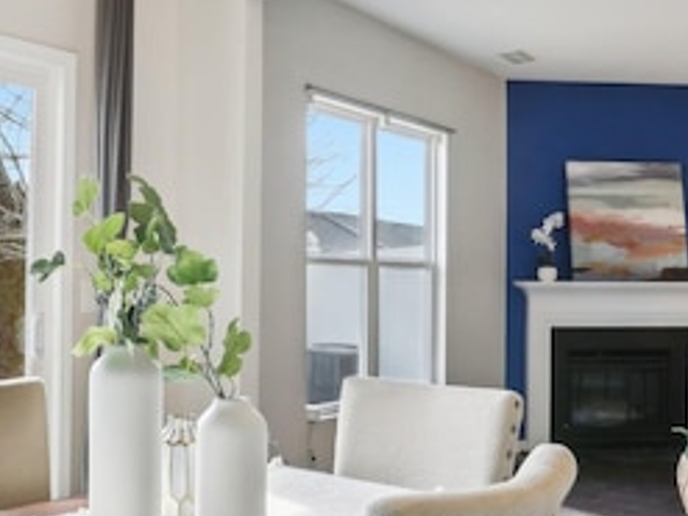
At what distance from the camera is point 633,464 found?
266 inches

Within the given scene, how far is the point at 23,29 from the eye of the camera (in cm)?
328

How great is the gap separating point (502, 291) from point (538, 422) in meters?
0.97

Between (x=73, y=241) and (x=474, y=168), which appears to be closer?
(x=73, y=241)

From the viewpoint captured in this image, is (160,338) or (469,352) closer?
(160,338)

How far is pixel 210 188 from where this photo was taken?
3804 mm

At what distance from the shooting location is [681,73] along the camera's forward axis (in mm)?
7136

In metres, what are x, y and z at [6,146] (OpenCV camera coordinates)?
(-1.27, -0.42, 3.32)

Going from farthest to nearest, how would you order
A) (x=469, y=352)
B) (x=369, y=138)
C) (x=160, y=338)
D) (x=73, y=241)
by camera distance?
1. (x=469, y=352)
2. (x=369, y=138)
3. (x=73, y=241)
4. (x=160, y=338)

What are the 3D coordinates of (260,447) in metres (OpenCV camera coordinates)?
(-0.16, 0.36, 1.73)

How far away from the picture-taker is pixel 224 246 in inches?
148

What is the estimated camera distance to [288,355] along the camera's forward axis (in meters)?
4.60

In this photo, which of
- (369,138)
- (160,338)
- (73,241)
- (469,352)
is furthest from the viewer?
(469,352)

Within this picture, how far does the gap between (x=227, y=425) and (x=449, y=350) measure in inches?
183

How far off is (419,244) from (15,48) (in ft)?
11.1

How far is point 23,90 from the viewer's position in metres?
3.38

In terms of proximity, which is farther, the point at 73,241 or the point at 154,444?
the point at 73,241

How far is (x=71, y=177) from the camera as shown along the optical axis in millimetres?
3444

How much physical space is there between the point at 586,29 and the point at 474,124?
3.45 ft

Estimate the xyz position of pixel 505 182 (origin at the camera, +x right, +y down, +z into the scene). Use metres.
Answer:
(1.13, -0.54, 7.04)

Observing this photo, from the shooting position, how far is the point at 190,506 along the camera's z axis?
1.91m

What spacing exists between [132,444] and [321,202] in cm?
349

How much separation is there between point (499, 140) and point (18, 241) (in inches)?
172
